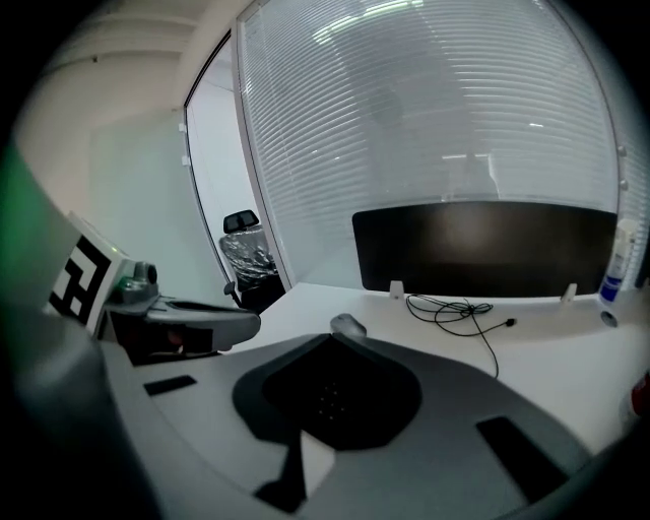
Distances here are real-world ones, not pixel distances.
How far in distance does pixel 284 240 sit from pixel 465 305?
65.8cm

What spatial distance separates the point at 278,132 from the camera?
441mm

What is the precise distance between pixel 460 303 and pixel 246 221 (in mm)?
1674

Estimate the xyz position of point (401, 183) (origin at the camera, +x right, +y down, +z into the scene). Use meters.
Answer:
(0.182, -0.191, 0.336)

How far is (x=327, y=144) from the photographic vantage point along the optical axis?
1.266 ft

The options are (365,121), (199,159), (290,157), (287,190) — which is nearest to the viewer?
(365,121)

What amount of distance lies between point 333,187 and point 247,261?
125.4 centimetres

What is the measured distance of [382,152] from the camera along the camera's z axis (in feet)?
1.07

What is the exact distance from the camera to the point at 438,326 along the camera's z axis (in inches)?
11.33

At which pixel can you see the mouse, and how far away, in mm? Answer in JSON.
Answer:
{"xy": [348, 325], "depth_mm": 344}

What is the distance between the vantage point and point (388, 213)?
1.114 ft

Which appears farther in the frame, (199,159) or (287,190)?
(199,159)

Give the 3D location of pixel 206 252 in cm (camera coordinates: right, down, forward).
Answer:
(-105.1, -6.8, 111.9)

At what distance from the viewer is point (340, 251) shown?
0.50 m

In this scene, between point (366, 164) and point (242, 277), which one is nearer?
point (366, 164)

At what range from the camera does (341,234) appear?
18.90 inches

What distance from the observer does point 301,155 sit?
1.449ft

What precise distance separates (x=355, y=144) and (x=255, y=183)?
0.43 meters
